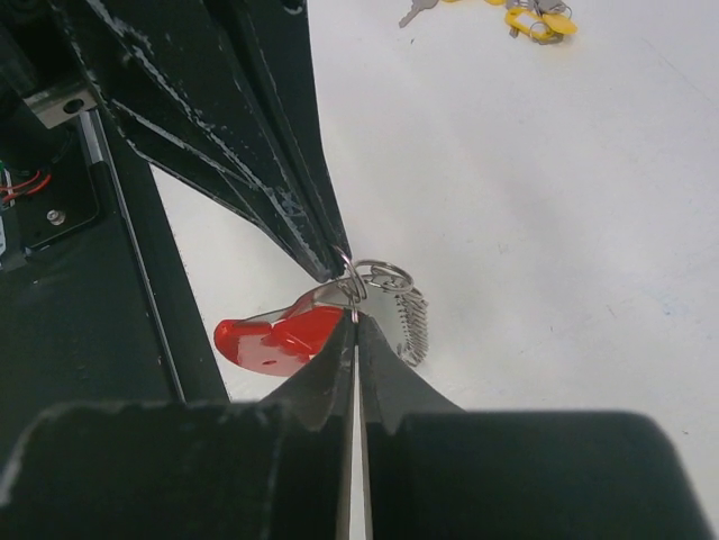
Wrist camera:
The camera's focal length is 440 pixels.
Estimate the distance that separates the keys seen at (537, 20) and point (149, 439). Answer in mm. 476 millimeters
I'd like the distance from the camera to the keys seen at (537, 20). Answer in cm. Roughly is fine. 40 centimeters
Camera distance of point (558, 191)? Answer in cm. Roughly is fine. 34 centimeters
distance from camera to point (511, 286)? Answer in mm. 318 millimeters
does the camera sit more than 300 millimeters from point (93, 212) yes
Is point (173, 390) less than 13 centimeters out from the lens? no
